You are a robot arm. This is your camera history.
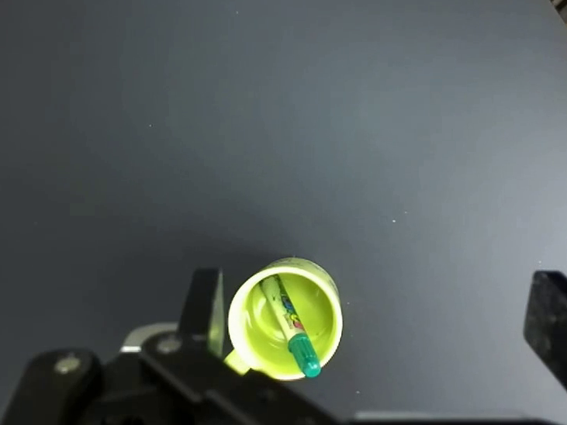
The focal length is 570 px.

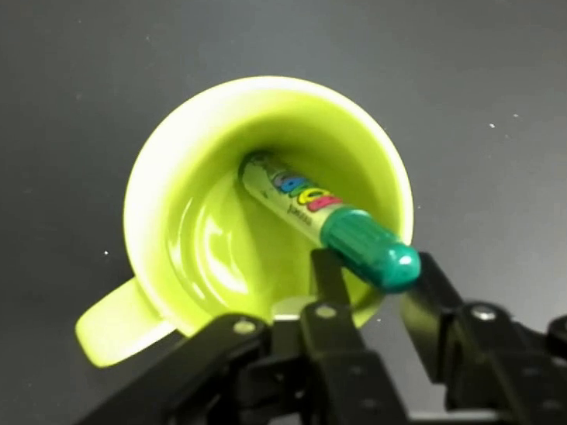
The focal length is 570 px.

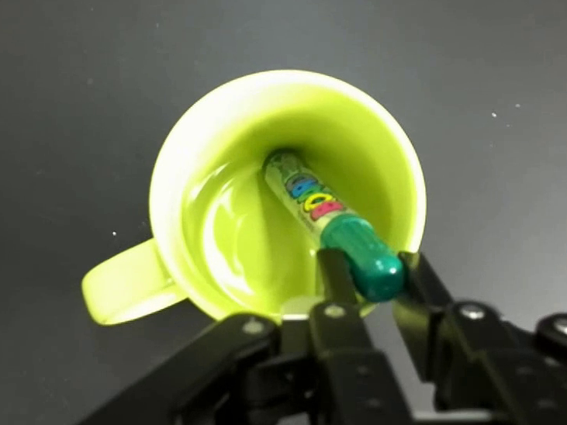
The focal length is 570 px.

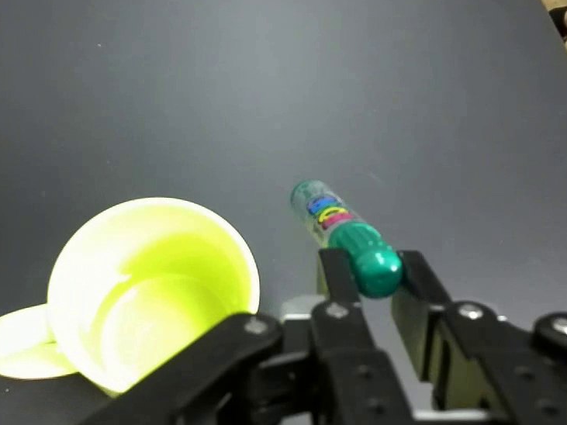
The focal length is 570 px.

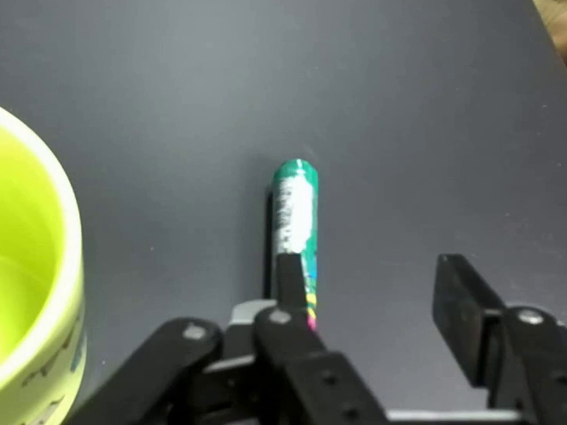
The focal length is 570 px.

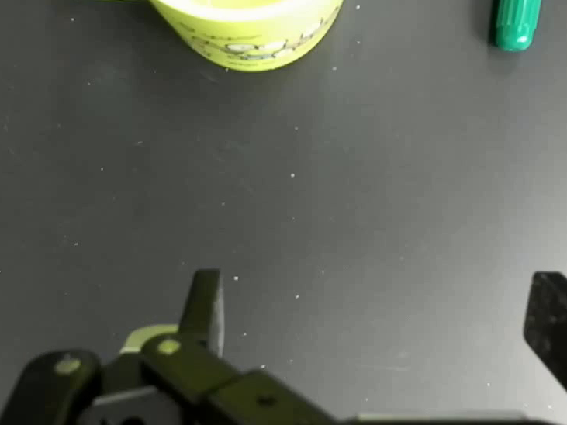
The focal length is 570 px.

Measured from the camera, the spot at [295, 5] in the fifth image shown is 13 inches away.
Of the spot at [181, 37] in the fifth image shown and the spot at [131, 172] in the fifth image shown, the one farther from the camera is the spot at [181, 37] in the fifth image shown.
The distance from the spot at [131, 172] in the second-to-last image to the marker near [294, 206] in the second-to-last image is 3 inches.
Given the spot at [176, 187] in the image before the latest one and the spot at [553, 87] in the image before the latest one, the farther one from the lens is the spot at [553, 87] in the image before the latest one.
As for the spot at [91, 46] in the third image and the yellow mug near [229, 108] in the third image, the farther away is the spot at [91, 46] in the third image.
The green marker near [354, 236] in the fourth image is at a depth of 7 inches.
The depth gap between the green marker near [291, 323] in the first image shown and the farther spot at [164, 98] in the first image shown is 3 inches.
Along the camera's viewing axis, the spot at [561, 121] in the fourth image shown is 17 inches out.
